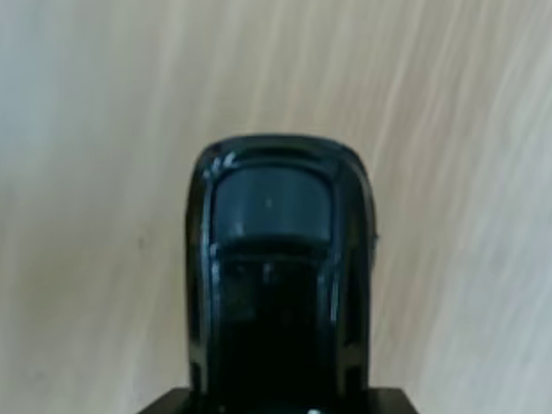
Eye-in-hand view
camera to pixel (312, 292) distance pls 4.1 inches
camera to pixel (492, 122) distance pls 6.3 inches
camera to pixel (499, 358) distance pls 6.4 inches
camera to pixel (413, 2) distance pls 6.3 inches
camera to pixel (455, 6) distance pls 6.3 inches
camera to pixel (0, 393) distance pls 6.7 inches
